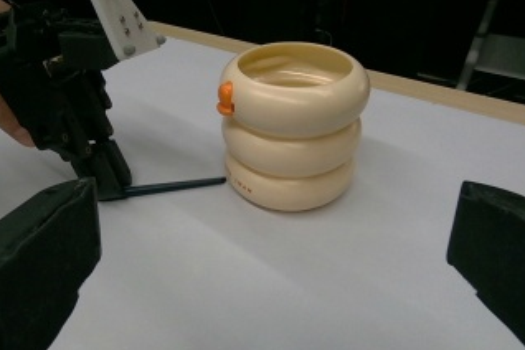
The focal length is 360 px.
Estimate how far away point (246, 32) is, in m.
1.518
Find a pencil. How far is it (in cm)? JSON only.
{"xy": [177, 185], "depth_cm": 29.3}
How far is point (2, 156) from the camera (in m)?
0.345
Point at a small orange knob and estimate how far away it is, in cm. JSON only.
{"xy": [227, 98], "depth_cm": 22.9}
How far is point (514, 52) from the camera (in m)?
1.358
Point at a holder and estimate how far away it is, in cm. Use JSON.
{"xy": [293, 129], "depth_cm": 21.8}
